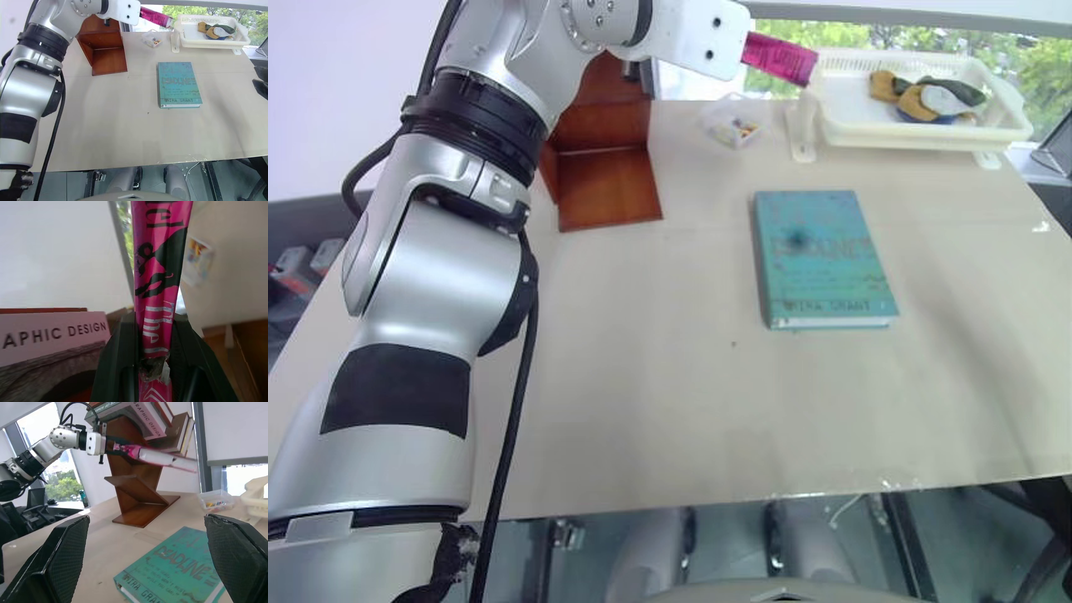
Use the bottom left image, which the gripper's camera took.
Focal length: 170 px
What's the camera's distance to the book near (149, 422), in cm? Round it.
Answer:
47
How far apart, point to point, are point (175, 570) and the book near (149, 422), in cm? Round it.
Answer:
39
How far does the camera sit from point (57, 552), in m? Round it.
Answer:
0.06
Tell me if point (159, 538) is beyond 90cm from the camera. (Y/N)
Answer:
N.
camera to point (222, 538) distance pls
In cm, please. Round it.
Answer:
8
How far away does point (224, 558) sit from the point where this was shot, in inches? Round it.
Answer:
3
